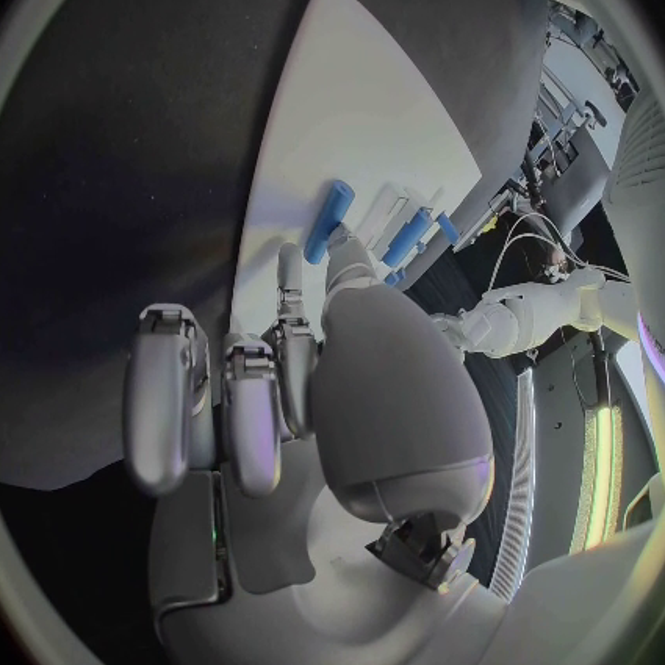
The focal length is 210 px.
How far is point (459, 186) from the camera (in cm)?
24.9
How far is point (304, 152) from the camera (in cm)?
8.9
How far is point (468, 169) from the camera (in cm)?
22.4
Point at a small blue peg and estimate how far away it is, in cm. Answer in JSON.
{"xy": [330, 222], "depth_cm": 12.8}
